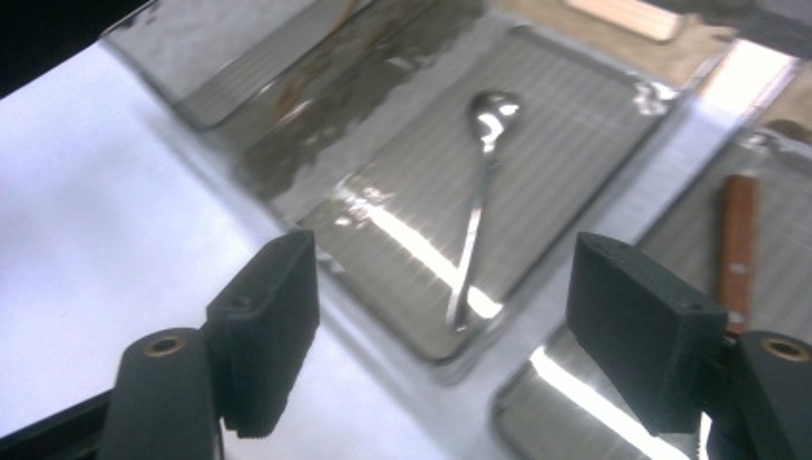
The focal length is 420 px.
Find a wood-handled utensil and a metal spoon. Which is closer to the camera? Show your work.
Wood-handled utensil: at (736, 238), depth ≈ 22.8 cm
Metal spoon: at (475, 217), depth ≈ 26.8 cm
Comparison: 22.8 < 26.8
Closer to the camera: wood-handled utensil
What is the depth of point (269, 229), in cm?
29.0
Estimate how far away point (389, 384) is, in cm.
23.0
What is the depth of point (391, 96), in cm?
32.5
